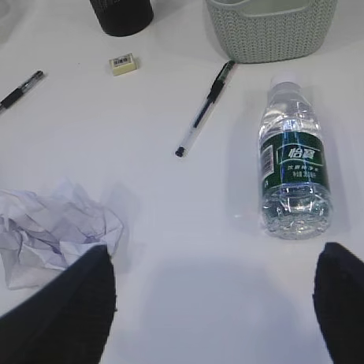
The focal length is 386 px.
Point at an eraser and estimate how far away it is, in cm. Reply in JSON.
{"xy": [122, 64], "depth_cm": 50.6}
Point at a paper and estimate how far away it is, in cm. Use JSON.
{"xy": [37, 228], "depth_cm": 32.5}
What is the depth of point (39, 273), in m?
0.351
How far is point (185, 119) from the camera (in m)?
0.456
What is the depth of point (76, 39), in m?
0.568
